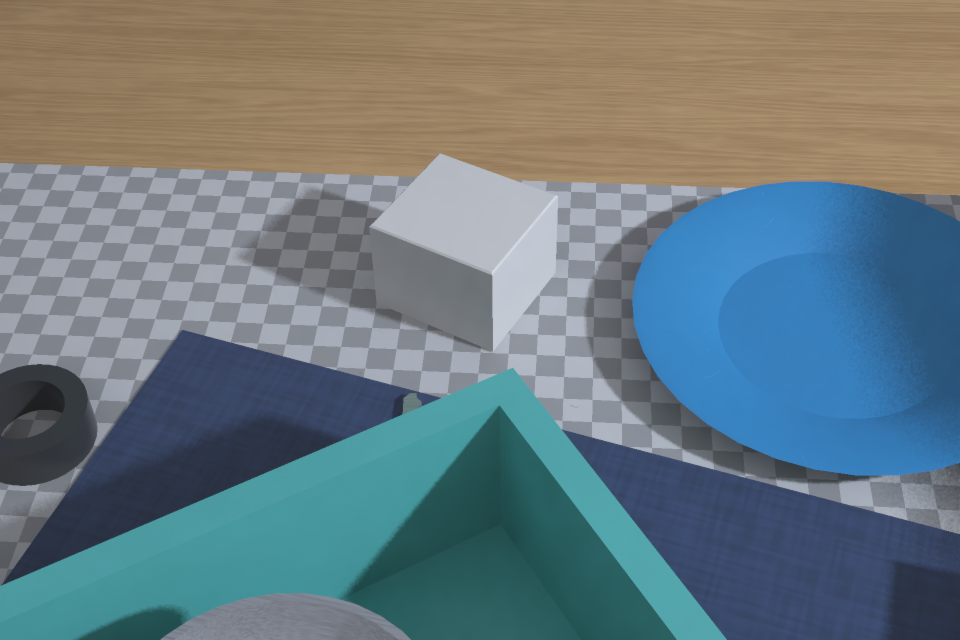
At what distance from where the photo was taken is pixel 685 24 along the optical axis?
74.32 inches

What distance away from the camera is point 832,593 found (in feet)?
1.704

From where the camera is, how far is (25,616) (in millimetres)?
433

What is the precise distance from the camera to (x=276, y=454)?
1.874 ft

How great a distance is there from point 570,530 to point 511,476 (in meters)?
0.043

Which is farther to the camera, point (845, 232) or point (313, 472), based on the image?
point (845, 232)

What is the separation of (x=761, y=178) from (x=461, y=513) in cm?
120.9

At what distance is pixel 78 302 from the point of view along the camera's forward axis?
25.13 inches

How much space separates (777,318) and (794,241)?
0.167ft

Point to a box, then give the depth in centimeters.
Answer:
(465,250), 58.7 centimeters

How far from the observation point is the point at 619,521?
45.3 centimetres

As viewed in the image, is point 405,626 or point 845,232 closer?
point 405,626

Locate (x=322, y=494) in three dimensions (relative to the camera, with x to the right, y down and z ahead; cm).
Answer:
(-5.4, 6.0, 47.1)

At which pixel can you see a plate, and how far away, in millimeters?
[812,324], 615 millimeters

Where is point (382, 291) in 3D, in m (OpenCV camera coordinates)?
(-0.045, -0.013, 0.626)

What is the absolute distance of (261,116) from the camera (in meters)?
1.755

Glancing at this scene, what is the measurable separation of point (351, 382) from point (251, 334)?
5.7 cm

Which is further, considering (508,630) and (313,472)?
(508,630)

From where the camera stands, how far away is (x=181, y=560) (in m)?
0.455
